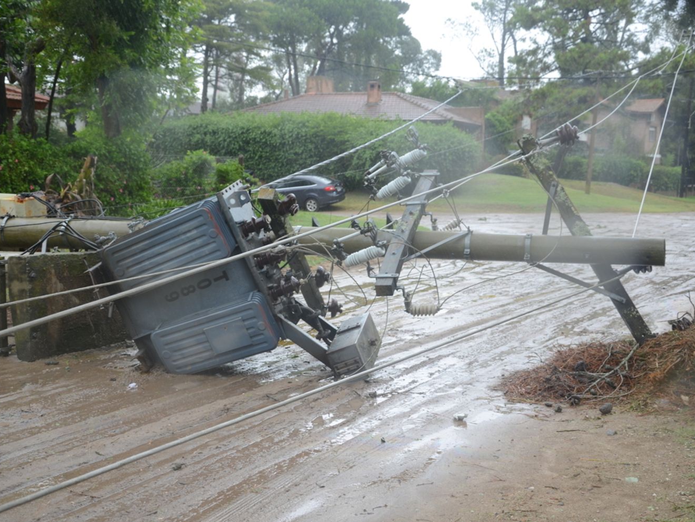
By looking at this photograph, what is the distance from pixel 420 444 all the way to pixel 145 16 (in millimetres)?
16599

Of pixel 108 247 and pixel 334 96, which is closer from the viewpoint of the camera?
pixel 108 247

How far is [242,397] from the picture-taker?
295 inches

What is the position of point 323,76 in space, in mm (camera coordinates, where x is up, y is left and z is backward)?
(14325, 1878, -57071)

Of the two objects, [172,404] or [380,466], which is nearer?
[380,466]

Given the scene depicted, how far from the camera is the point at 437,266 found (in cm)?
1683

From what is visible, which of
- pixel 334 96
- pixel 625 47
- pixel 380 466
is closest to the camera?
pixel 380 466

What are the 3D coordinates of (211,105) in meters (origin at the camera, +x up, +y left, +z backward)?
(13.74, 12.04, -64.94)

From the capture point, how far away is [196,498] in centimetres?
514

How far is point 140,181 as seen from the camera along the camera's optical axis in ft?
67.3

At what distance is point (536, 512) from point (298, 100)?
46.7 meters

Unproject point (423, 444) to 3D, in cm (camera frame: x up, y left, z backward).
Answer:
(-155, -64, -622)

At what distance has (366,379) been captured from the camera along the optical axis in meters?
8.09

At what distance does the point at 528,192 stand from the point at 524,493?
32278 mm

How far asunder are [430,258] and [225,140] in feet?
105

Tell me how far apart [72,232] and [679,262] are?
13600 mm

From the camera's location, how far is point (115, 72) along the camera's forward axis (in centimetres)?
1948

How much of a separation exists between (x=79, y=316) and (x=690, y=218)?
87.8 ft

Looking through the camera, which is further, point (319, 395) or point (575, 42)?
point (575, 42)

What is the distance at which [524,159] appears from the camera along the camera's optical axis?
299 inches

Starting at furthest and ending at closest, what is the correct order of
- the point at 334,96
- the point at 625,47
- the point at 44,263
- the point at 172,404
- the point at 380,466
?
the point at 334,96 > the point at 625,47 > the point at 44,263 > the point at 172,404 > the point at 380,466

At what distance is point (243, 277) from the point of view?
25.8ft

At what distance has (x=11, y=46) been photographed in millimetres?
23004
